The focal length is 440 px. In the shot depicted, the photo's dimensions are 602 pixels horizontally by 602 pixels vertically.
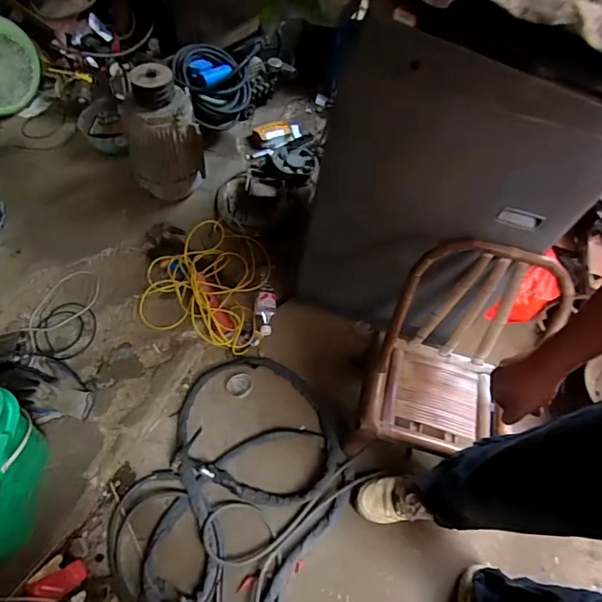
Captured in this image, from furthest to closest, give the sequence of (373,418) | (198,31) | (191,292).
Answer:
(198,31) > (191,292) > (373,418)

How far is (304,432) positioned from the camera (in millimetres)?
1203

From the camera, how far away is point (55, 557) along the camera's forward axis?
0.933 m

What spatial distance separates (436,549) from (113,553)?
2.486 feet

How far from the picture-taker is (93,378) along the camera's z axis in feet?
3.584

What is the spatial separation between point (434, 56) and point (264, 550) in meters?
1.068

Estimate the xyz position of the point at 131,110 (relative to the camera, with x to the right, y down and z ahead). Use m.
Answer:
(-0.415, -0.467, 1.041)

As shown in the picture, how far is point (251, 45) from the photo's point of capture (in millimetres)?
1214

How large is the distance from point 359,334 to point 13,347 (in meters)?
0.906

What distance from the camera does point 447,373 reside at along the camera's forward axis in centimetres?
113.0

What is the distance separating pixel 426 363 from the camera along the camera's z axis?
3.726ft

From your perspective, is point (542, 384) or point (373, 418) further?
point (373, 418)

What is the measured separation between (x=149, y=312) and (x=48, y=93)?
0.703 meters

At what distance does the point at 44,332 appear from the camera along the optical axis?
3.557ft

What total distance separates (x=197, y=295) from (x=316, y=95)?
2.771ft

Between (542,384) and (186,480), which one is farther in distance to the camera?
(186,480)

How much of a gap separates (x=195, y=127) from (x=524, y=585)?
4.046 feet

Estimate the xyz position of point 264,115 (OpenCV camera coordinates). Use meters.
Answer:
(-0.128, -0.650, 1.494)

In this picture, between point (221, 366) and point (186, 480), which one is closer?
point (186, 480)

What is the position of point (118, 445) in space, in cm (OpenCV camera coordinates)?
(-43.5, 34.3, 105.3)

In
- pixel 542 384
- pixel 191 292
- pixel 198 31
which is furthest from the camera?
pixel 198 31

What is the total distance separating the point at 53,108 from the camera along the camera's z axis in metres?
1.225

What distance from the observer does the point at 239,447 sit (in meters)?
1.141
